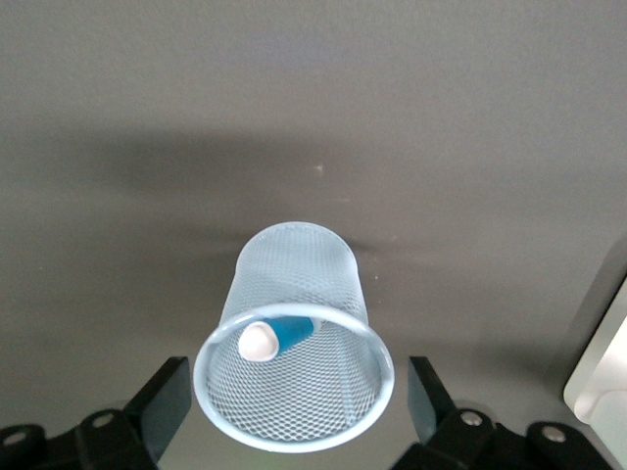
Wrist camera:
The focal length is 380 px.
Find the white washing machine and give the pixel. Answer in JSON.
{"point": null}
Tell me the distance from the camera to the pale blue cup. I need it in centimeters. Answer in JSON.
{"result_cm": 18.4}
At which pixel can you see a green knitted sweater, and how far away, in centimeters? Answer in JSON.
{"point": null, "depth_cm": null}
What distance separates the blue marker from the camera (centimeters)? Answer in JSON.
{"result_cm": 18.2}
